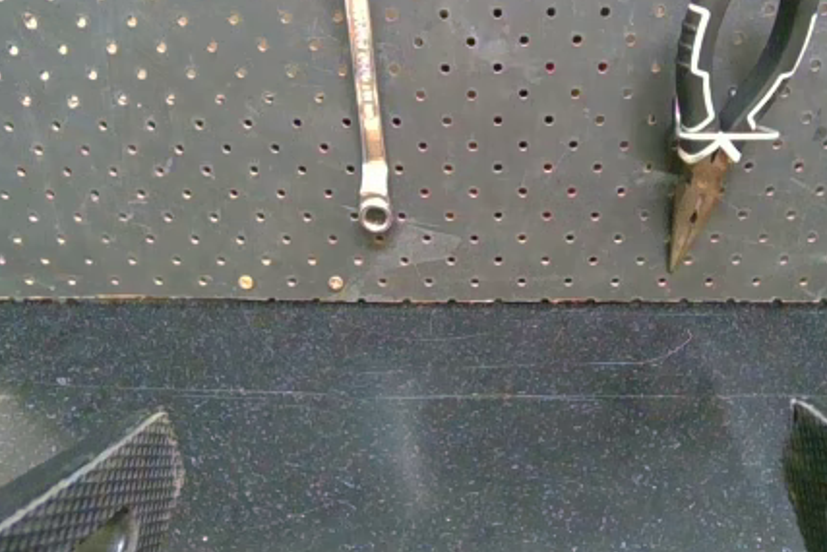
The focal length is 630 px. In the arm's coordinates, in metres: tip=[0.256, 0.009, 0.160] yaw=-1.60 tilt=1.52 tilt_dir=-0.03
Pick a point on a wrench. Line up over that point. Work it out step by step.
Wrench: at (365, 47)
Where the gripper would land: below the image
Error right in the image ≈ -0.064 m
Error up in the image ≈ 0.237 m
Image right, in the arm's axes = (cos(yaw), sin(yaw)) = (cos(-1.60), sin(-1.60)) = (-0.029, -1.000)
Image up, in the arm's axes = (-sin(yaw), cos(yaw)) = (1.000, -0.029)
Move = error right × image right + error up × image up = -0.064 × (-0.029, -1.000) + 0.237 × (1.000, -0.029) = (0.239, 0.057) m
New position = tip + move = (0.256, 0.009) + (0.239, 0.057) = (0.495, 0.066) m
Distance to move = √(0.239² + 0.057²) = 0.246 m
Lined up already (within 0.02 m)? 0.246 ≥ 0.02, so no
